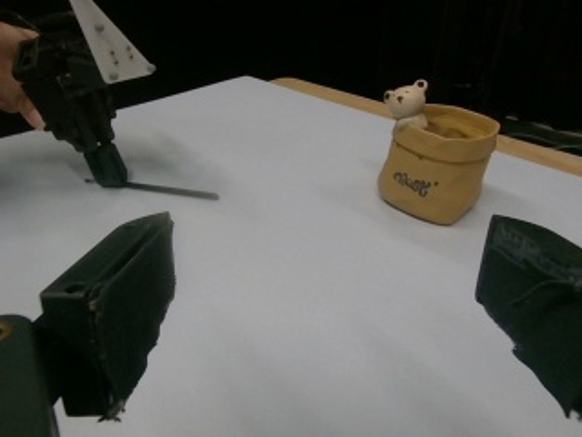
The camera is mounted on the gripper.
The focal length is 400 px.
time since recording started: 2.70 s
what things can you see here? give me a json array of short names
["tan container", "bear figure", "thin grey rod", "dark gripper on the left", "two gripper fingers in front", "hand", "pale tabletop"]
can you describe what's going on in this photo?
a pale tabletop is seen from between two dark gripper fingers, with a tan container with a little bear figure on its rim toward the back right. on the left, another dark gripper is touching a thin grey rod lying on the table, and part of a hand shows at the edge. the background is mostly black.
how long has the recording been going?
2.70 s
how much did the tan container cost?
can't tell from the photo
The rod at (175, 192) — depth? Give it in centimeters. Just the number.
38
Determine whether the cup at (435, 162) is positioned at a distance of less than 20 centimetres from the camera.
No.
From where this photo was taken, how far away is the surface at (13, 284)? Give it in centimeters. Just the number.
28
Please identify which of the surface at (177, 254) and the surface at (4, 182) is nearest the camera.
surface at (177, 254)
